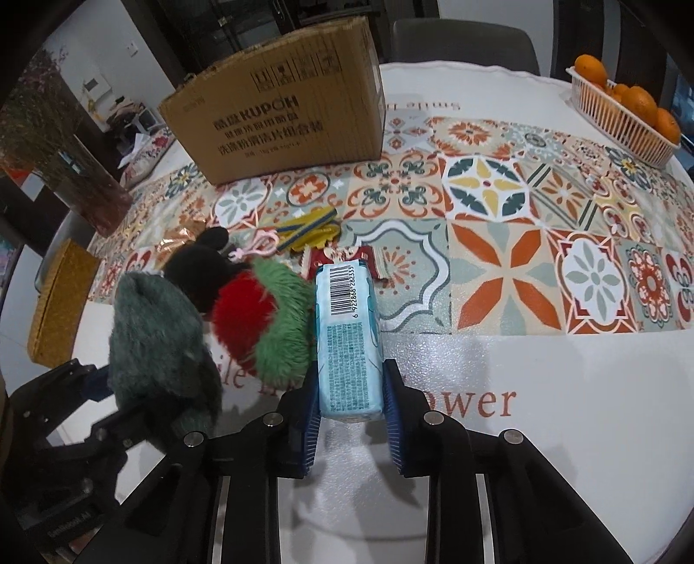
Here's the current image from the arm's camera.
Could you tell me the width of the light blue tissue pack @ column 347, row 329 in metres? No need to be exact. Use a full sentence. The width across the light blue tissue pack @ column 347, row 329 works out to 0.03 metres.
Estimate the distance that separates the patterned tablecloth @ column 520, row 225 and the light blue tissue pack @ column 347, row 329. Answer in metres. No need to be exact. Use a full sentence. The distance from the patterned tablecloth @ column 520, row 225 to the light blue tissue pack @ column 347, row 329 is 0.19 metres.
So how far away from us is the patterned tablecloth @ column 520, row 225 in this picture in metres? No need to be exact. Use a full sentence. The patterned tablecloth @ column 520, row 225 lies at roughly 0.19 metres from the camera.
